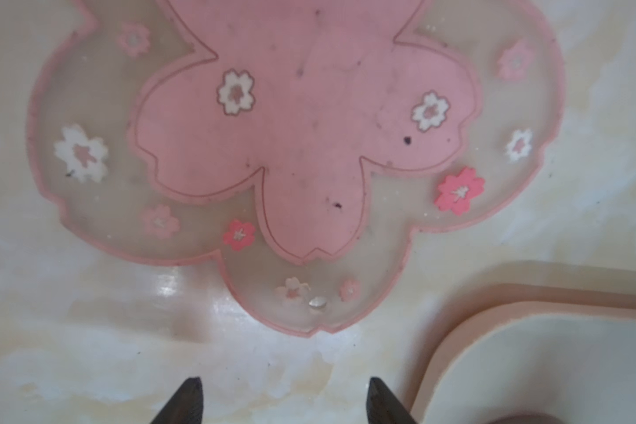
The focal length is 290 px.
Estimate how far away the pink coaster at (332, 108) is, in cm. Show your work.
True size ≈ 15.7 cm
Edge pixels: (29, 150), (541, 150)
Size in the image = 541 - 29 = 512 px
Distance from the camera = focal length * true size / size in the image = 290 * 15.7 / 512 = 8.9 cm
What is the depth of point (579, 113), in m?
0.09
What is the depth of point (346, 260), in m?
0.10
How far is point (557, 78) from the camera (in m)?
0.09
